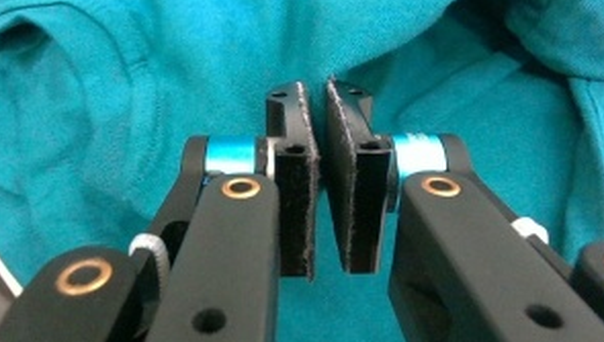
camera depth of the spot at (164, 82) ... 16.9 centimeters
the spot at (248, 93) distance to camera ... 16.4 centimeters
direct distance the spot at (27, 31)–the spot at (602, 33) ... 23.8 centimeters
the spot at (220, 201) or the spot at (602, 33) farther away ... The spot at (602, 33)
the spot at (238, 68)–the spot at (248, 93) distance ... 1.1 centimeters
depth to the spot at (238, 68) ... 16.7 centimeters
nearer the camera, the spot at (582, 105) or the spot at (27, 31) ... The spot at (582, 105)
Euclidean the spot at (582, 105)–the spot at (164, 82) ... 15.3 centimeters
